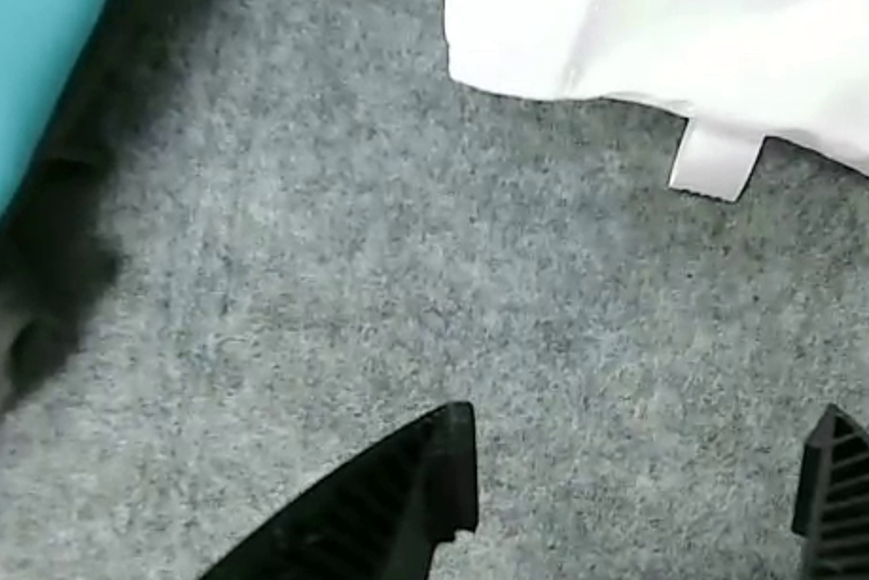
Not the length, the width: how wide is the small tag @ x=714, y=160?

1.5 centimetres.

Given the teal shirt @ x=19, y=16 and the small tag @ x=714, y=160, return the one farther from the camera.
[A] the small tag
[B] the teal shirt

[A] the small tag

